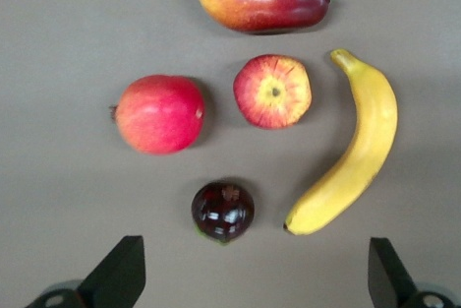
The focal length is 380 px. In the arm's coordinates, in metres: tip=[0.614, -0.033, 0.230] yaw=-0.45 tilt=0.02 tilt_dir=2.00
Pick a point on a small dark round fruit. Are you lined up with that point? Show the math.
Small dark round fruit: pixel (223, 211)
Spot straight below the gripper: (275, 156)
Error right in the image ≈ -0.048 m
Error up in the image ≈ -0.042 m
Image right, in the arm's axes = (cos(yaw), sin(yaw)) = (cos(-0.45), sin(-0.45)) = (0.900, -0.435)
Image up, in the arm's axes = (-sin(yaw), cos(yaw)) = (0.435, 0.900)
Move = error right × image right + error up × image up = -0.048 × (0.900, -0.435) + (-0.042) × (0.435, 0.900) = (-0.061, -0.017) m
Goal = tip + move = (0.614, -0.033) + (-0.061, -0.017) = (0.553, -0.050) m
Distance to move = √((-0.061)² + (-0.017)²) = 0.063 m
Lined up (within 0.02 m)? 0.063 ≥ 0.02, so no
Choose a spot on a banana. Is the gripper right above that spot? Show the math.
Banana: pixel (351, 150)
Spot straight below the gripper: (275, 156)
Error right in the image ≈ 0.076 m
Error up in the image ≈ 0.011 m
Image right, in the arm's axes = (cos(yaw), sin(yaw)) = (cos(-0.45), sin(-0.45)) = (0.900, -0.435)
Image up, in the arm's axes = (-sin(yaw), cos(yaw)) = (0.435, 0.900)
Move = error right × image right + error up × image up = 0.076 × (0.900, -0.435) + 0.011 × (0.435, 0.900) = (0.073, -0.023) m
Goal = tip + move = (0.614, -0.033) + (0.073, -0.023) = (0.687, -0.056) m
Distance to move = √(0.073² + (-0.023)²) = 0.077 m
Lined up (within 0.02 m)? 0.077 ≥ 0.02, so no
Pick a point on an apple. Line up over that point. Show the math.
Apple: pixel (272, 91)
Spot straight below the gripper: (275, 156)
Error right in the image ≈ 0.002 m
Error up in the image ≈ 0.070 m
Image right, in the arm's axes = (cos(yaw), sin(yaw)) = (cos(-0.45), sin(-0.45)) = (0.900, -0.435)
Image up, in the arm's axes = (-sin(yaw), cos(yaw)) = (0.435, 0.900)
Move = error right × image right + error up × image up = 0.002 × (0.900, -0.435) + 0.070 × (0.435, 0.900) = (0.032, 0.062) m
Goal = tip + move = (0.614, -0.033) + (0.032, 0.062) = (0.646, 0.029) m
Distance to move = √(0.032² + 0.062²) = 0.070 m
Lined up before moving (within 0.02 m)? 0.070 ≥ 0.02, so no
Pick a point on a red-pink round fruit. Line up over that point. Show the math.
Red-pink round fruit: pixel (159, 113)
Spot straight below the gripper: (275, 156)
Error right in the image ≈ -0.096 m
Error up in the image ≈ 0.052 m
Image right, in the arm's axes = (cos(yaw), sin(yaw)) = (cos(-0.45), sin(-0.45)) = (0.900, -0.435)
Image up, in the arm's axes = (-sin(yaw), cos(yaw)) = (0.435, 0.900)
Move = error right × image right + error up × image up = -0.096 × (0.900, -0.435) + 0.052 × (0.435, 0.900) = (-0.064, 0.089) m
Goal = tip + move = (0.614, -0.033) + (-0.064, 0.089) = (0.550, 0.056) m
Distance to move = √((-0.064)² + 0.089²) = 0.110 m
Lined up before moving (within 0.02 m)? 0.110 ≥ 0.02, so no
